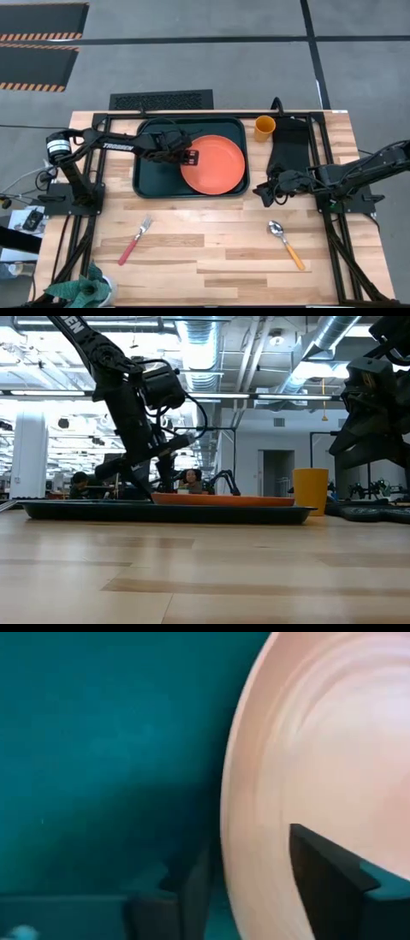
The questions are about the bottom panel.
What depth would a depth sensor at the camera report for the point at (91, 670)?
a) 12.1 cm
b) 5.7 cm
a
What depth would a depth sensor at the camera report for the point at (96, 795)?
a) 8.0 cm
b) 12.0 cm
b
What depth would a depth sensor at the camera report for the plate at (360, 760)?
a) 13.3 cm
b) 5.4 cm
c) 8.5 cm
a
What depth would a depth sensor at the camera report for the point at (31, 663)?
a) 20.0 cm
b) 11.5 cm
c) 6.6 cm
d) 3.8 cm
b
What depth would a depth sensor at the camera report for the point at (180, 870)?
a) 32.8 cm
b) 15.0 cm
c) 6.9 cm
c
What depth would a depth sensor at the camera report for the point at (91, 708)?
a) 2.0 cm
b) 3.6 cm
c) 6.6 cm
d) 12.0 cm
d
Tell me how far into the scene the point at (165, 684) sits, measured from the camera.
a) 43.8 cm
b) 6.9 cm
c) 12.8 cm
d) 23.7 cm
c
